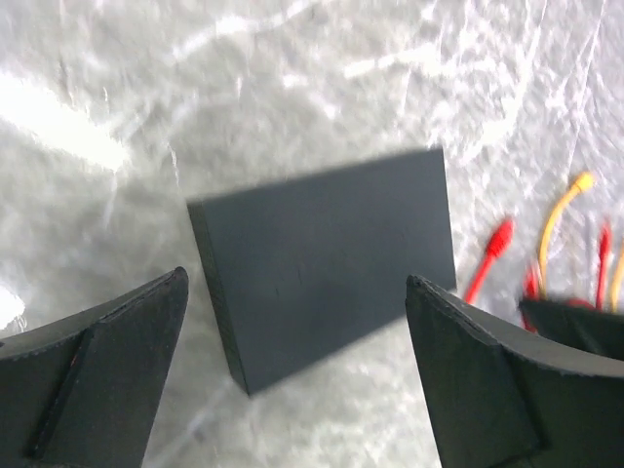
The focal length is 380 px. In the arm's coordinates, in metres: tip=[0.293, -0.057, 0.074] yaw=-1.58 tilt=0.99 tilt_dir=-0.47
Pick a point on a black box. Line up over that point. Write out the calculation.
Black box: pixel (308, 257)
Going straight down, the gripper lands at: (254, 271)
Offset right in the picture: about 0.030 m
Offset up in the picture: about 0.005 m
Picture right, in the arm's axes = (cos(yaw), sin(yaw)) = (cos(-1.58), sin(-1.58)) = (-0.009, -1.000)
Picture up, in the arm's axes = (-sin(yaw), cos(yaw)) = (1.000, -0.009)
Move = offset right * picture right + offset up * picture up = 0.030 * (-0.009, -1.000) + 0.005 * (1.000, -0.009) = (0.005, -0.030) m
Goal = tip + move = (0.293, -0.057) + (0.005, -0.030) = (0.298, -0.087) m
Length of the move = sqrt(0.005^2 + (-0.030)^2) = 0.030 m
Already lined up (within 0.02 m)? 0.030 >= 0.02, so no
